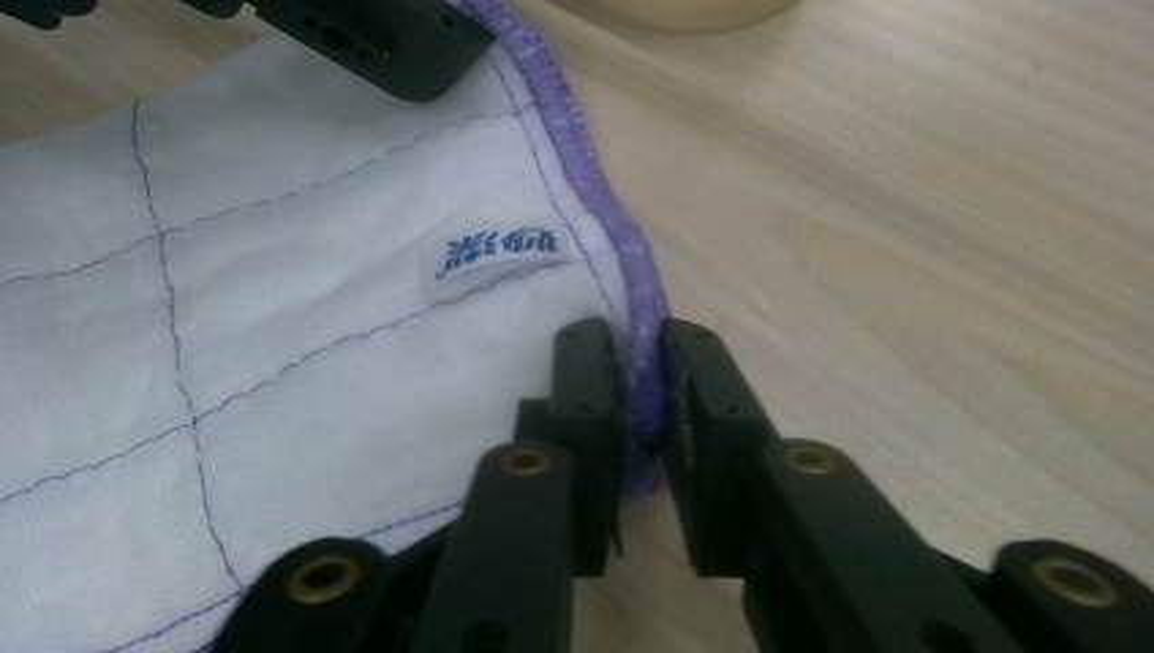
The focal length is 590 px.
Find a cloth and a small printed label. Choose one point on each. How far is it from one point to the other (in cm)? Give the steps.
Cloth: pixel (306, 251), depth ≈ 11.7 cm
Small printed label: pixel (469, 257), depth ≈ 10.4 cm
Difference across the image ≈ 3.5 cm
Depth difference = 11.7 - 10.4 = 1.3 cm
Distance = sqrt(difference across the image^2 + depth difference^2) = sqrt(3.5^2 + 1.3^2) = 3.7 cm
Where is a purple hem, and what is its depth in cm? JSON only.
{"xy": [518, 36], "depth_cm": 12.8}
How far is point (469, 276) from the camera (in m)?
0.102
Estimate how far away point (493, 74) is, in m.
0.124
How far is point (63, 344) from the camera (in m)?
0.116
